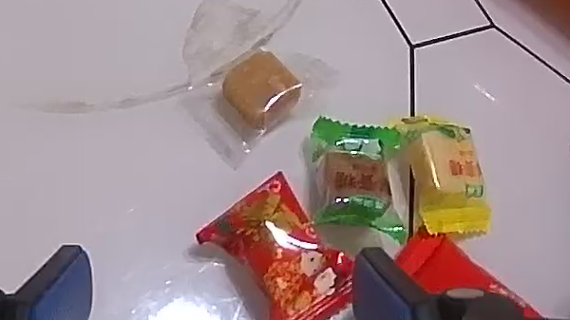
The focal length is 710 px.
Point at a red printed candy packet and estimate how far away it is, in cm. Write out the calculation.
Position in the image: (266, 231)
Edge pixels: (238, 202), (326, 319)
Apparent size = sqrt((326 - 238)^2 + (319 - 202)^2) = 146 px
True size: about 4.4 cm
Distance = focal length * true size / apparent size = 710 * 4.4 / 146 = 21.4 cm
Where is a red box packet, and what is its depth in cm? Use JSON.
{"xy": [434, 260], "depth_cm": 21.2}
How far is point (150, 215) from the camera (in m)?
0.220
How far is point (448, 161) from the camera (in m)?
0.228
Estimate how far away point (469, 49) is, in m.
0.280
